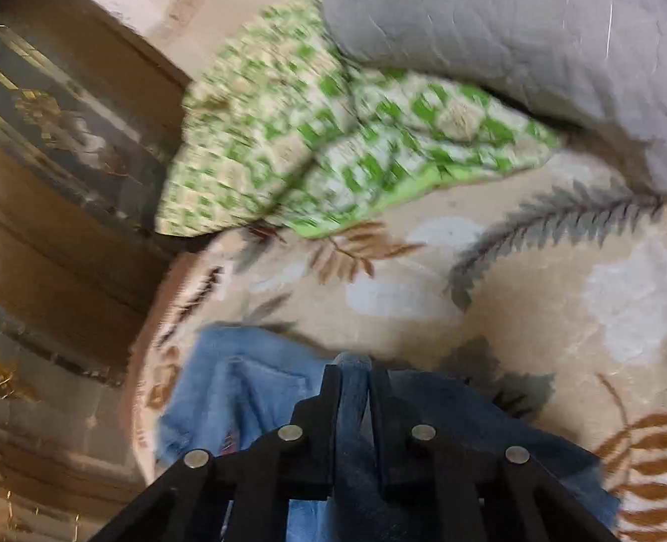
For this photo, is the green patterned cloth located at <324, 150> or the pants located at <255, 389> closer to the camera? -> the pants
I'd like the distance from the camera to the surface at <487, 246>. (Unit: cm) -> 23.3 cm
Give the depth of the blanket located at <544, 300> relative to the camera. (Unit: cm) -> 18.3 cm
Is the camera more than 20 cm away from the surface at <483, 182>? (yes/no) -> yes
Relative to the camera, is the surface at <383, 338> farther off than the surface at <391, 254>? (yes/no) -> no
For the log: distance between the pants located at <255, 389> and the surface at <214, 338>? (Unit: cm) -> 9.5 cm
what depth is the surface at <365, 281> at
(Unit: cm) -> 29.3 cm
